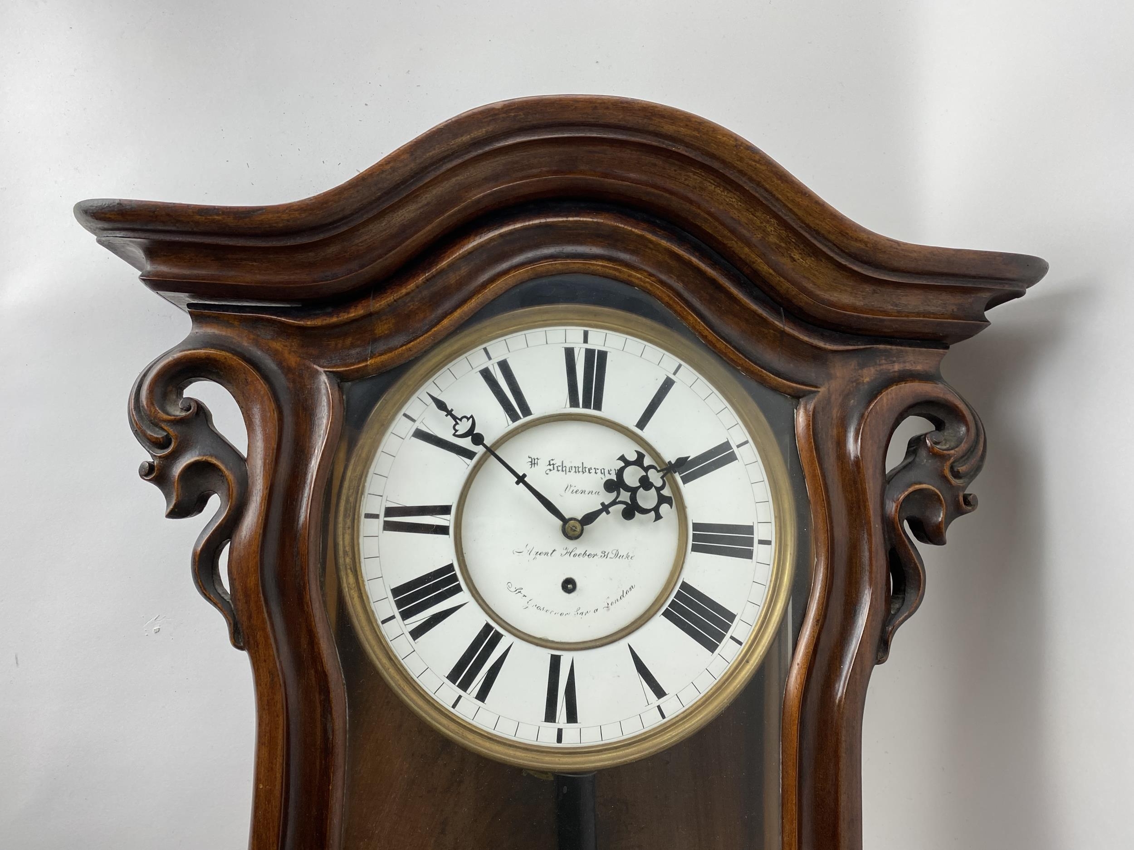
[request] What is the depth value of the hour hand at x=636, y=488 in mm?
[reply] It's about 508 millimeters away.
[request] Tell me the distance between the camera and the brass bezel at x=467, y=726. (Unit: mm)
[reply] It's roughly 493 millimeters from the lens.
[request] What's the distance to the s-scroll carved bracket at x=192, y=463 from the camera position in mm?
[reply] About 482 millimeters from the camera.
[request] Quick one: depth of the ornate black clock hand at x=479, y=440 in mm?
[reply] 502 millimeters or so.
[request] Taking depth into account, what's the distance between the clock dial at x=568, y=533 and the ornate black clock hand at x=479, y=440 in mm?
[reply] Approximately 55 millimeters.
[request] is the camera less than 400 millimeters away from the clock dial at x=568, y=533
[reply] no
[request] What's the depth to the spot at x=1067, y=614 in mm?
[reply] The spot at x=1067, y=614 sits about 556 millimeters away.
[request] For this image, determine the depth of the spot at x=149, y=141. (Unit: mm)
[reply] The camera is 625 millimeters from the spot at x=149, y=141.
